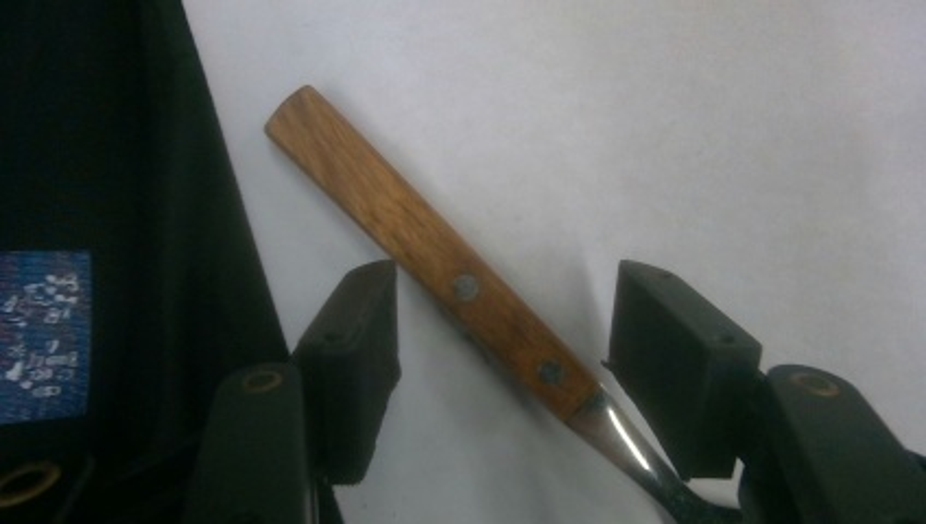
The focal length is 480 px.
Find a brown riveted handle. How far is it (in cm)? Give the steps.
Position in the image: (313, 134)
Edge pixels: (282, 103), (582, 403)
Size in the image = √((582 − 282)² + (403 − 103)²) = 424 px
True size ≈ 9.4 cm
Distance = focal length × true size / size in the image = 480 × 9.4 / 424 = 10.6 cm
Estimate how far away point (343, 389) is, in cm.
6.8
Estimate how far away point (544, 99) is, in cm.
12.0
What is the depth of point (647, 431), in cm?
9.7
